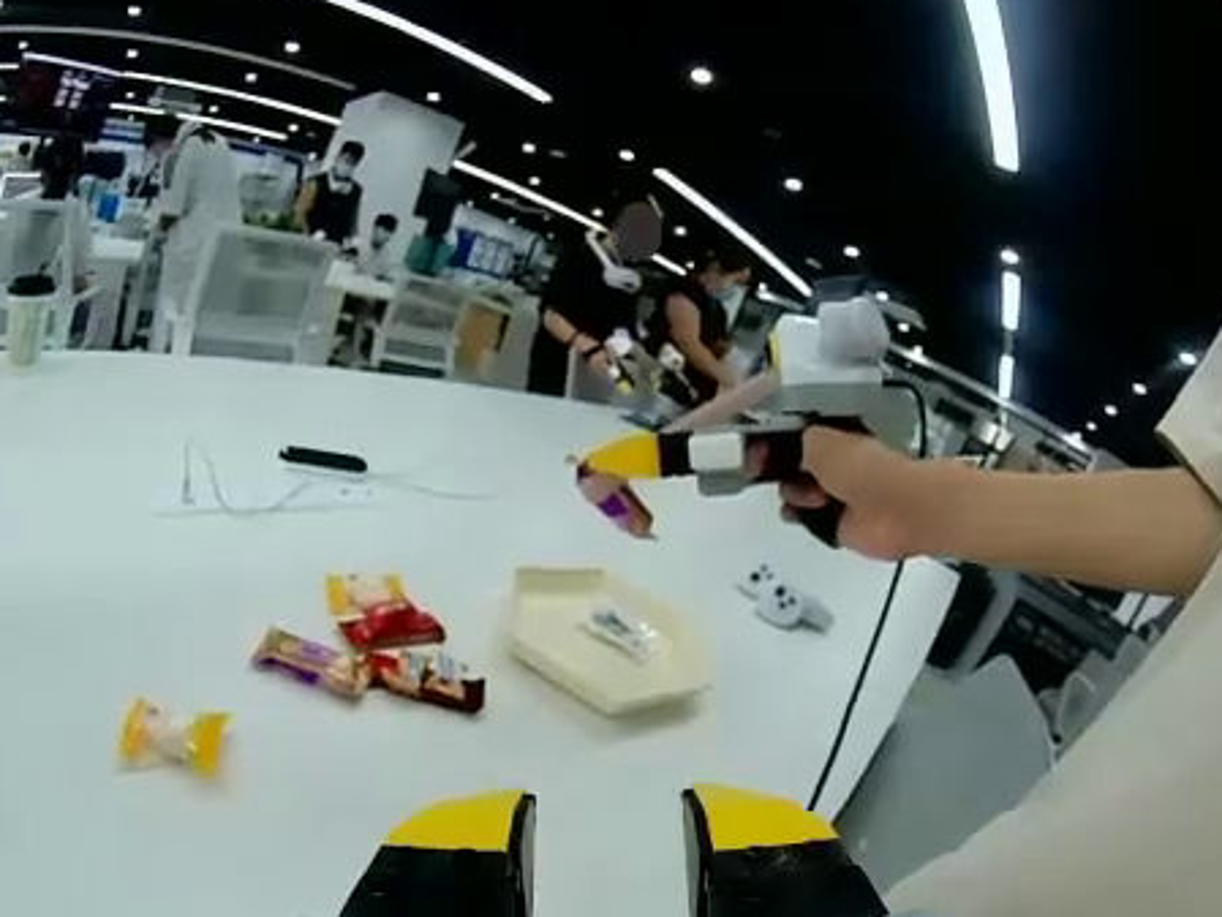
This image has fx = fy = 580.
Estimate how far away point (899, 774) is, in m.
0.514
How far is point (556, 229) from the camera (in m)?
4.996
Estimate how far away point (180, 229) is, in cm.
148.6
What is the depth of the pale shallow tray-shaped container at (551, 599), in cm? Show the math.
Physical size ≈ 20.1 cm
Opposite edges: (515, 592), (696, 693)
Size in pixels = √((696 − 515)² + (693 − 592)²) = 207 px
Depth = focal length × physical size / size in pixels = 580 × 20.1 / 207 = 56.3 cm
